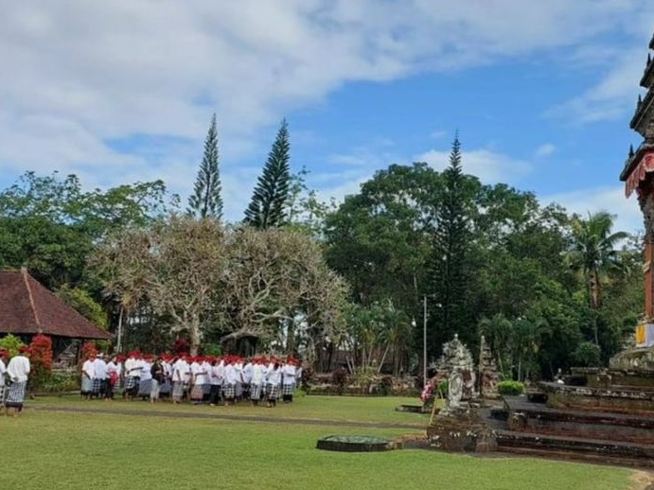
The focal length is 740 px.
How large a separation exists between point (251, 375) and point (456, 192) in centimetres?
2265

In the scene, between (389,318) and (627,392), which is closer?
(627,392)

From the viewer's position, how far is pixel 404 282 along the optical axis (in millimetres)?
44635

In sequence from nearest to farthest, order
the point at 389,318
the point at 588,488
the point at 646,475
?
the point at 588,488 < the point at 646,475 < the point at 389,318

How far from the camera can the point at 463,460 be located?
10143 millimetres

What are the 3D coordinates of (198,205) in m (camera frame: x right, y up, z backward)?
(-7.43, 2.31, -44.86)

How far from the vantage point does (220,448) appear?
10.4 m

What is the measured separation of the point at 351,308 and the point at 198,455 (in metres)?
28.8

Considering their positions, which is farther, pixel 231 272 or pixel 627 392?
pixel 231 272

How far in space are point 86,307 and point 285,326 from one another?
9.63 meters

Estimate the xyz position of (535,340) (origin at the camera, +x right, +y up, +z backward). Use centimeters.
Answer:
(1102, -506, -3856)

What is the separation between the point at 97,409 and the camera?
17142mm

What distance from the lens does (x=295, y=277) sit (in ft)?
94.2

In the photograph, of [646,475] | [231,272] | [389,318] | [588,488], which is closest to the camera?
[588,488]

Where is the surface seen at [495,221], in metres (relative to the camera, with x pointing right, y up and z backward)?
(10.53, 1.44, -45.70)

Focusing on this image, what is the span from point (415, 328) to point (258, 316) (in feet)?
49.8

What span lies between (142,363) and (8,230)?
22426 mm

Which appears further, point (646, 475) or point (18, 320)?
point (18, 320)

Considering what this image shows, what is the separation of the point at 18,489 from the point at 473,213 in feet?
132

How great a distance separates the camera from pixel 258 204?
4173 centimetres

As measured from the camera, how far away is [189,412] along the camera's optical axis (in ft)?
56.7

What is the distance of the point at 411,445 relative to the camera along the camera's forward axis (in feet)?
38.7

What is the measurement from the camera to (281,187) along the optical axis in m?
41.9
